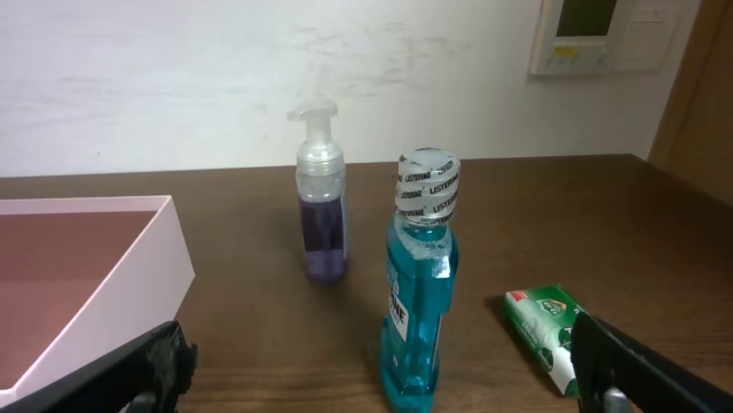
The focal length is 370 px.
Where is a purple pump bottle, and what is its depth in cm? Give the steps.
Position in the image: (322, 171)
Edge pixels: (299, 194), (344, 188)
Size in pixels = √((344 − 299)² + (194 − 188)²) = 45 px
Physical size ≈ 4.1 cm
Distance = focal length × physical size / size in pixels = 370 × 4.1 / 45 = 33.7 cm
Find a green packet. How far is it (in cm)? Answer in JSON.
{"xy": [543, 309], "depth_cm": 29.3}
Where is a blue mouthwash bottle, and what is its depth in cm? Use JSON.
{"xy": [420, 239], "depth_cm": 19.0}
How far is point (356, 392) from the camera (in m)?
0.26
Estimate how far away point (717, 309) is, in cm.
33.6
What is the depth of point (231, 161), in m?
0.62
